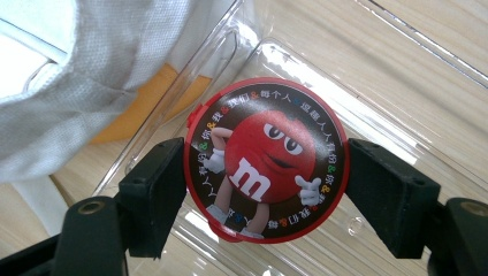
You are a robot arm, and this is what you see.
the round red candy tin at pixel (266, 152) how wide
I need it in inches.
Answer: ~2.1 inches
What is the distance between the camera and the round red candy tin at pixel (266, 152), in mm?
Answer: ~77 millimeters
